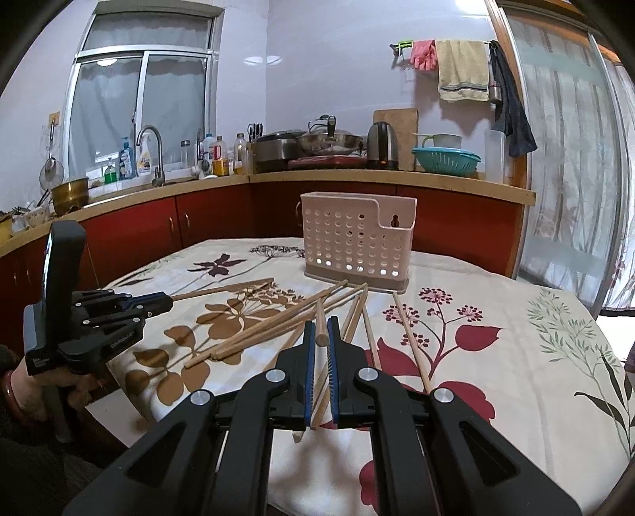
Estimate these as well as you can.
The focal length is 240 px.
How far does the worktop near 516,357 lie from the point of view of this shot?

roughly 0.208 metres

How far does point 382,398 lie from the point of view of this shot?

roughly 0.063 metres

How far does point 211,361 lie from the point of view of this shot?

roughly 0.239 metres

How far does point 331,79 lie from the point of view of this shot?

roughly 1.201 metres

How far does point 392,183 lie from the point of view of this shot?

roughly 0.662 metres

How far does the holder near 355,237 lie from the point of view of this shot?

roughly 0.371 metres

